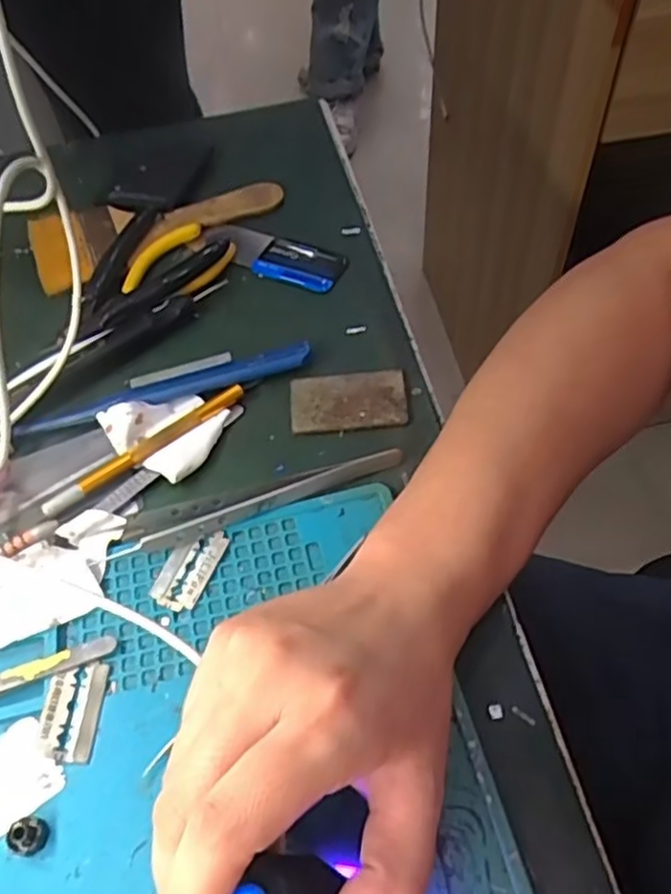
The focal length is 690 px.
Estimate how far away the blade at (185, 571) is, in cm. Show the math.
Edge pixels: (220, 530), (174, 611)
Physical span ≈ 4.3 cm
Apparent span = sqrt((220 - 174)^2 + (611 - 530)^2) = 93 px
Distance from the camera = focal length * physical span / apparent span = 690 * 4.3 / 93 = 31.9 cm
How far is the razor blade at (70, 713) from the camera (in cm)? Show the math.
Edge pixels: (94, 662), (70, 764)
Physical span ≈ 4.3 cm
Apparent span = sqrt((94 - 70)^2 + (764 - 662)^2) = 105 px
Distance from the camera = focal length * physical span / apparent span = 690 * 4.3 / 105 = 28.3 cm
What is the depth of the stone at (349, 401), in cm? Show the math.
Edge pixels: (290, 407), (407, 398)
Physical span ≈ 6.2 cm
Apparent span = sqrt((407 - 290)^2 + (407 - 398)^2) = 117 px
Distance from the camera = focal length * physical span / apparent span = 690 * 6.2 / 117 = 36.6 cm
